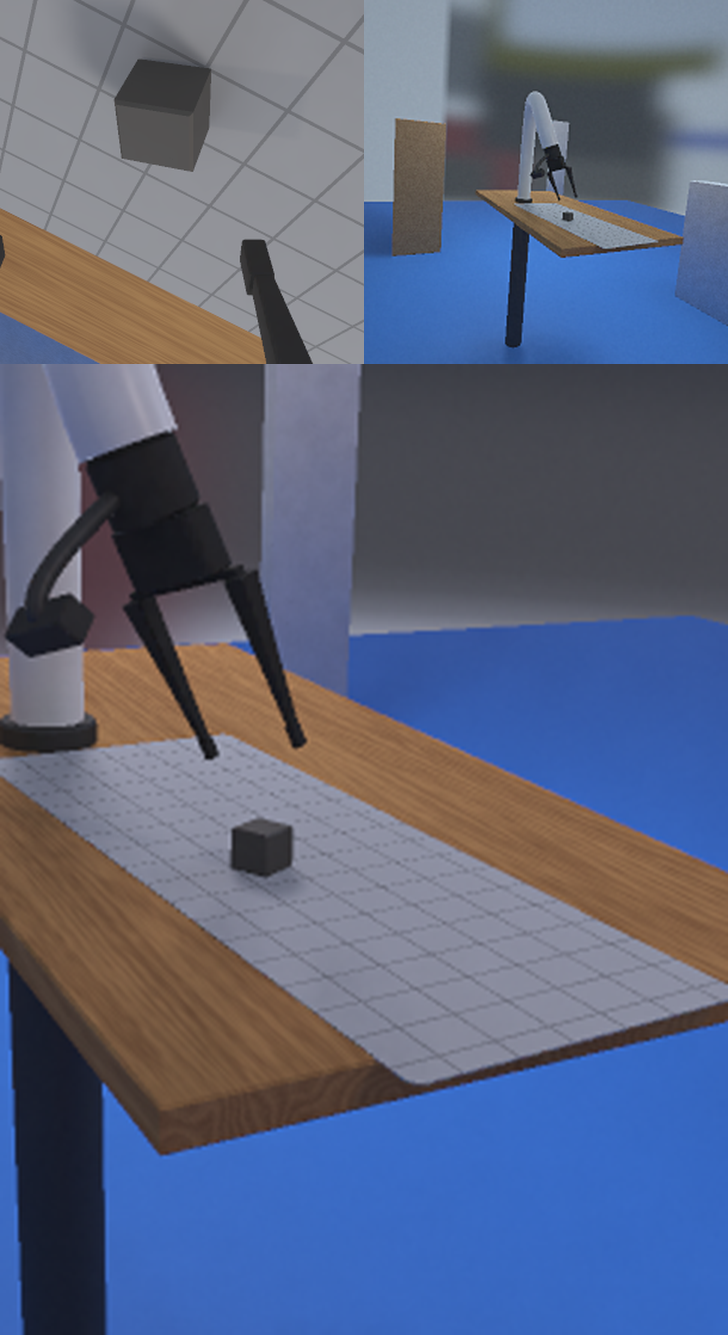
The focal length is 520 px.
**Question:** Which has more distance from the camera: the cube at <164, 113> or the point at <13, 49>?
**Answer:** point at <13, 49>

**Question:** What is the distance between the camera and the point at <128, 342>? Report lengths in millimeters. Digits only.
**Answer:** 427

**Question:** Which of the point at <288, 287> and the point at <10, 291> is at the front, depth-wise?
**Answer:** point at <288, 287>

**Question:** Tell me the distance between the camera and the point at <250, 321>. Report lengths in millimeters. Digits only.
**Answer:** 347

